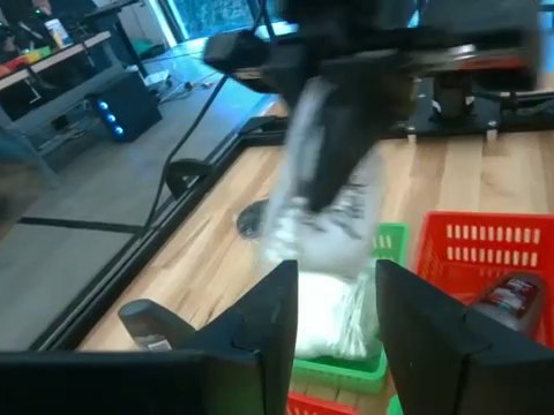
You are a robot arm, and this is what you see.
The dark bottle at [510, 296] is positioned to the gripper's right.
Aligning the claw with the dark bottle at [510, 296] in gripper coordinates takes 14.3 cm to the right and 10.2 cm down.
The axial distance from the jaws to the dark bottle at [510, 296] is 14.8 cm.
